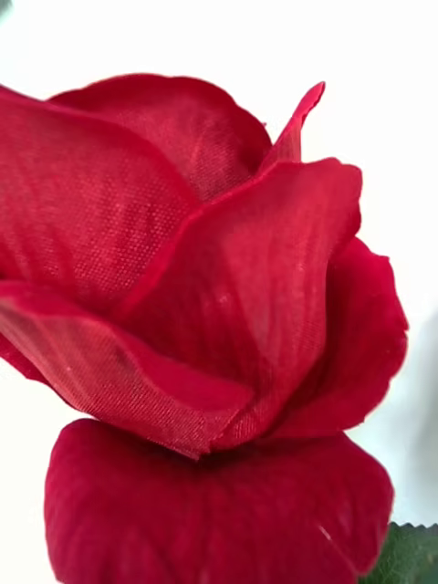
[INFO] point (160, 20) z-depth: 16.6cm
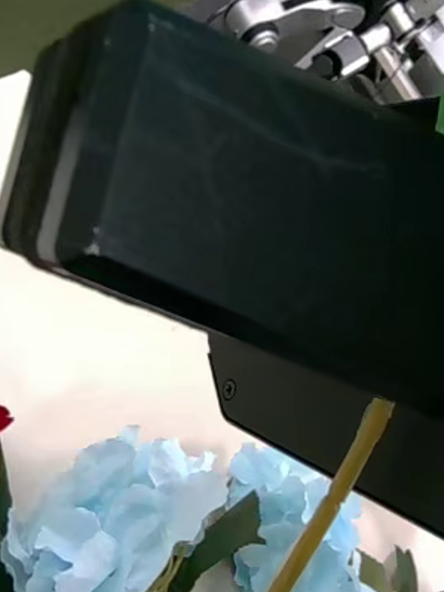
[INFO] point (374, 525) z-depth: 58.0cm
